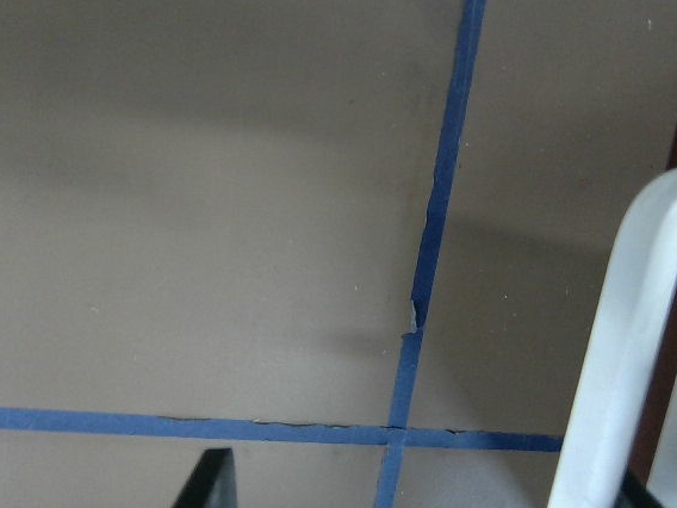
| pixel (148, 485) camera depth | 0.26 meters |
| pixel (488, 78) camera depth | 0.24 meters |
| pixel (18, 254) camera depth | 0.23 meters |
